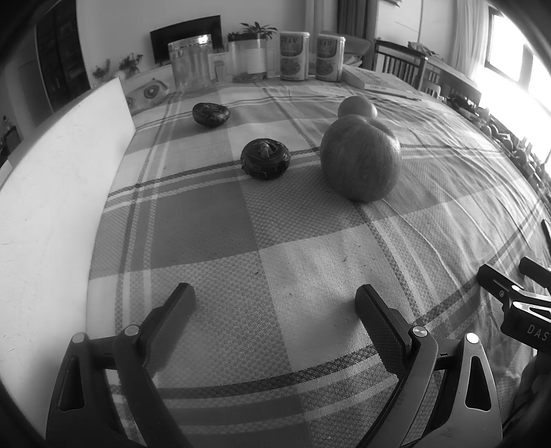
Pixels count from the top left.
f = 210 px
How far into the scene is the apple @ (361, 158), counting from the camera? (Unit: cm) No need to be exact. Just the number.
12
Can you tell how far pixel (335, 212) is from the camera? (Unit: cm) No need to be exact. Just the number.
15
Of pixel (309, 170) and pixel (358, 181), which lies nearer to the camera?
pixel (358, 181)
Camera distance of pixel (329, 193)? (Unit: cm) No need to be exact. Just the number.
16
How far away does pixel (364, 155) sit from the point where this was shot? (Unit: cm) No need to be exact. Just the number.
12
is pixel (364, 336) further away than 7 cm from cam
Yep
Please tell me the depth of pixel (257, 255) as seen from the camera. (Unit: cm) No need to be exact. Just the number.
13
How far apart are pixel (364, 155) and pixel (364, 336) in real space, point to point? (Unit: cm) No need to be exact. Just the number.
11
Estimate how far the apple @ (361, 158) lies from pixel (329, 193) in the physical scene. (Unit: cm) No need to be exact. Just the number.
4
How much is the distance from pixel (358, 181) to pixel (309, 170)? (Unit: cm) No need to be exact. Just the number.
5
